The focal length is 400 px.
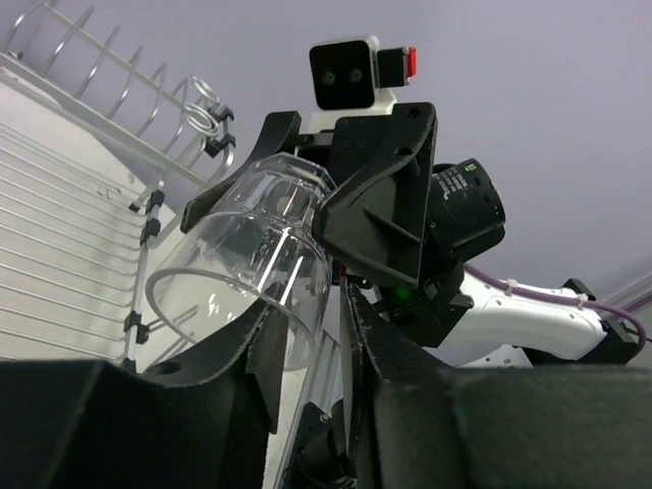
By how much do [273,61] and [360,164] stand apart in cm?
50.9

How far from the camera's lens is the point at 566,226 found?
681mm

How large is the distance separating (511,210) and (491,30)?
0.287m

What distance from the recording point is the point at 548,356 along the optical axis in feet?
1.425

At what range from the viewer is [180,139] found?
0.716m

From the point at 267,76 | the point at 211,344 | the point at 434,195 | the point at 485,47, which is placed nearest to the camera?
the point at 211,344

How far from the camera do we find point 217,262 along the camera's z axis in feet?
0.421

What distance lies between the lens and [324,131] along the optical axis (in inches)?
10.36

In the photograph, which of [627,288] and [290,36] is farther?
[627,288]

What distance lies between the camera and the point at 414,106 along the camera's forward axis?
0.214 m

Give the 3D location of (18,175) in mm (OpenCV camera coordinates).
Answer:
(-413, -95, 517)

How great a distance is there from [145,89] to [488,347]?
78.5 centimetres

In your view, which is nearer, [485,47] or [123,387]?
[123,387]

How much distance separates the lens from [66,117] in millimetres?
537

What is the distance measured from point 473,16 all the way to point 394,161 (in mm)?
526

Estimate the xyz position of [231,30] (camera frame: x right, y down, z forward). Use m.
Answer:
(-0.163, -0.353, 0.640)

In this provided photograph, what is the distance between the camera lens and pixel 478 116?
2.086 ft

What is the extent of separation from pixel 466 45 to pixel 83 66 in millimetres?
648

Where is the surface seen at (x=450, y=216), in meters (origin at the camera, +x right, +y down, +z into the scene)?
(0.084, -0.022, 0.280)

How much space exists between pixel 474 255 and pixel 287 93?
48.2 cm

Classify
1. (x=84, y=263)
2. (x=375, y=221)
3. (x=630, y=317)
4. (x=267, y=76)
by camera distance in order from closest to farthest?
(x=375, y=221)
(x=630, y=317)
(x=84, y=263)
(x=267, y=76)

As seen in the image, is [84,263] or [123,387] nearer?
[123,387]

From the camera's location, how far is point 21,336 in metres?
0.399
